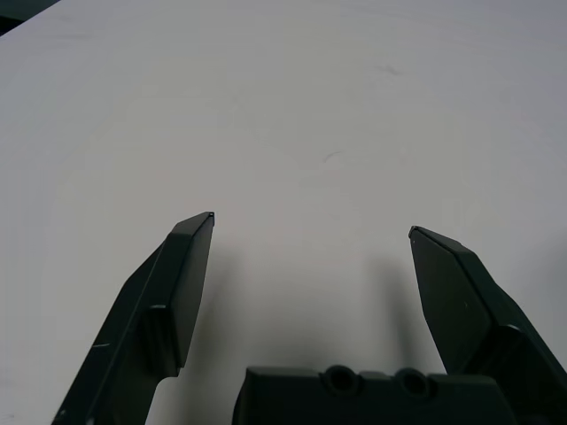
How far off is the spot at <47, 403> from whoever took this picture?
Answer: 12.6 cm
